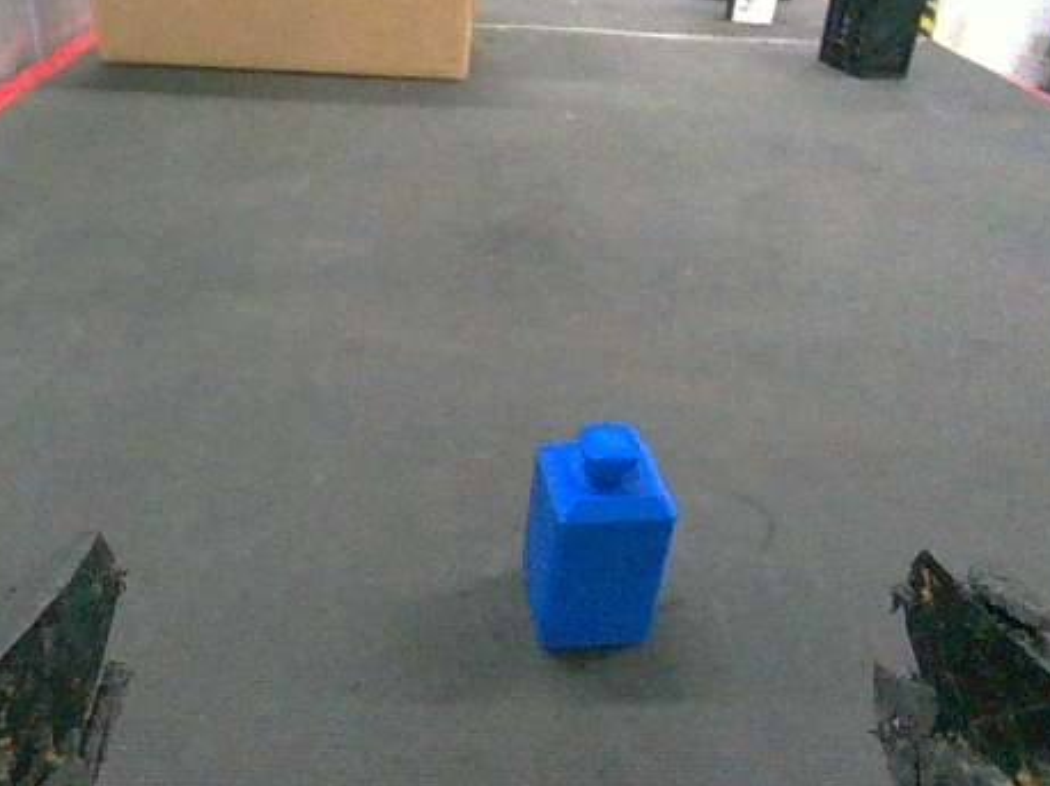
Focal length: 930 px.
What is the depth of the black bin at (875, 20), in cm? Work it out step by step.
Actual size: about 12.3 cm
Edges: (827, 19), (919, 22)
Size in the image = sqrt((919 - 827)^2 + (22 - 19)^2) = 92 px
Depth = focal length * actual size / size in the image = 930 * 12.3 / 92 = 124.3 cm
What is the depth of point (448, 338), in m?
0.586
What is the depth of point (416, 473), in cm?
46.5
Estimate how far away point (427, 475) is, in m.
0.463
